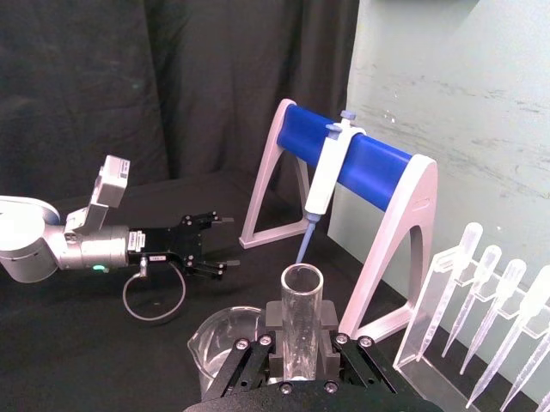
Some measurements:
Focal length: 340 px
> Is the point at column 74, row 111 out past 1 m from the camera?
no
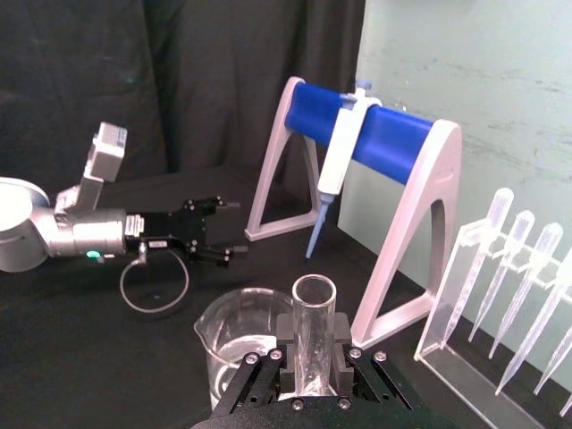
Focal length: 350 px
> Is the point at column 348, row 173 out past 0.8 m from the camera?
yes
